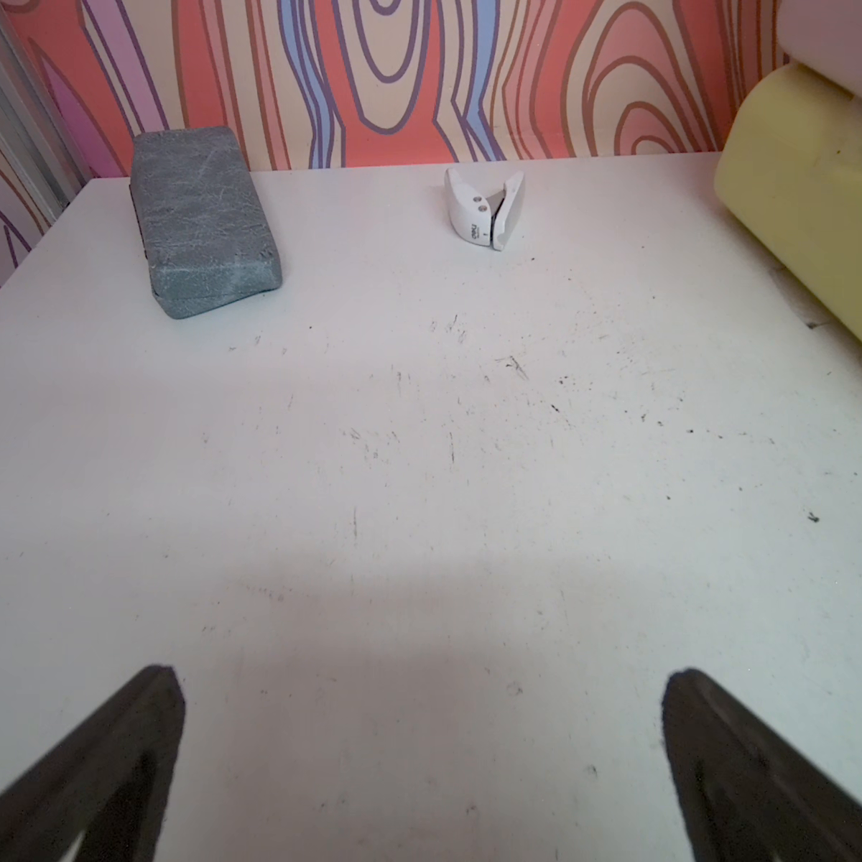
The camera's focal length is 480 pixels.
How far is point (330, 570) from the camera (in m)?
0.182
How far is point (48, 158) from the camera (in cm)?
36.2
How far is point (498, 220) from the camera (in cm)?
28.6
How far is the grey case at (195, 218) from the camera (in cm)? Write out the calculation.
Actual size ~ 6.8 cm
Opposite edges: (140, 231), (261, 204)
Apparent size = sqrt((261 - 140)**2 + (231 - 204)**2) = 124 px
Distance = focal length * actual size / apparent size = 480 * 6.8 / 124 = 26.3 cm
